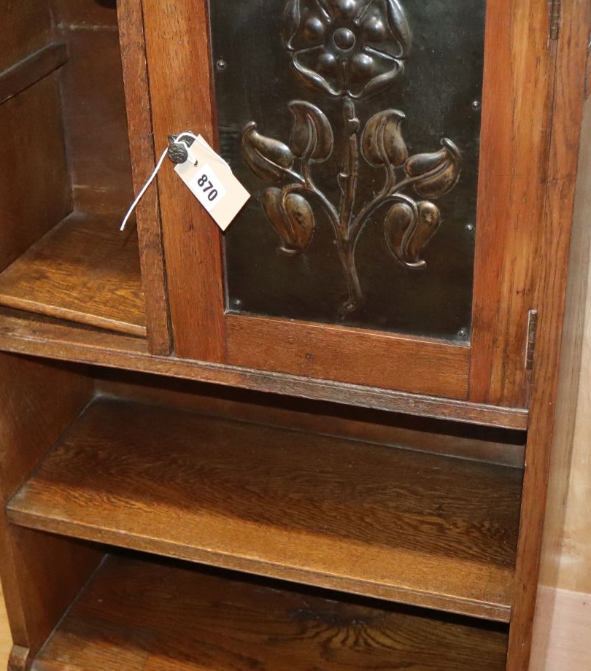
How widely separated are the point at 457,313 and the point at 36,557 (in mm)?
720

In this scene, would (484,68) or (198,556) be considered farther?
(198,556)

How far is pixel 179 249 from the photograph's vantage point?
1.27m

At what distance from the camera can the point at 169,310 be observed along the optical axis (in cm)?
131

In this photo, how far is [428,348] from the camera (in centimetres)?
123

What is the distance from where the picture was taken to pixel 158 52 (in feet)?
3.84

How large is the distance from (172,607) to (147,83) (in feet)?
2.69

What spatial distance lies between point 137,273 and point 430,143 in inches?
17.9

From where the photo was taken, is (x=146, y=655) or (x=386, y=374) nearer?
(x=386, y=374)

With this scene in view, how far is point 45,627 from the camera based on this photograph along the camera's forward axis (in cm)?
167

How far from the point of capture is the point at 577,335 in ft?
4.58

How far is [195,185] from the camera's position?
1212 millimetres

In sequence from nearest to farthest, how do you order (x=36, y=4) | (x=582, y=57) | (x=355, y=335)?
(x=582, y=57), (x=355, y=335), (x=36, y=4)

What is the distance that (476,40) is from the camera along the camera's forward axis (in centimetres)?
107

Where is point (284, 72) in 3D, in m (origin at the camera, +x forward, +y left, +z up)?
(1.14, 0.01, 0.24)

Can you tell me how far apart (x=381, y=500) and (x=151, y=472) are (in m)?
0.30

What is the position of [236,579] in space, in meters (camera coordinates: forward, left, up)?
(1.78, 0.08, -0.35)

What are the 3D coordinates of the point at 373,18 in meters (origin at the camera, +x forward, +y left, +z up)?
(1.09, -0.07, 0.28)

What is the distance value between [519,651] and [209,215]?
60cm

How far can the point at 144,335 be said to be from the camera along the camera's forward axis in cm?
135

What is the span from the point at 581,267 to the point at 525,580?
1.12 ft

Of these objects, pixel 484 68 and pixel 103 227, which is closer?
pixel 484 68

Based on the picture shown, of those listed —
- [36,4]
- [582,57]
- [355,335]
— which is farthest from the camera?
[36,4]
